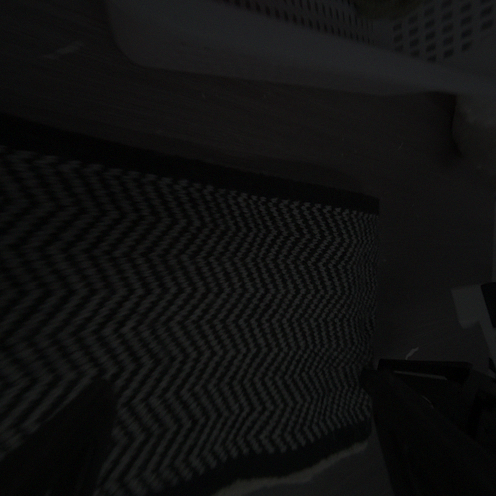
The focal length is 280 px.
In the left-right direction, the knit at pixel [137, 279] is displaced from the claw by 62 mm to the left.
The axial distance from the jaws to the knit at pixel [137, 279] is 81 mm.
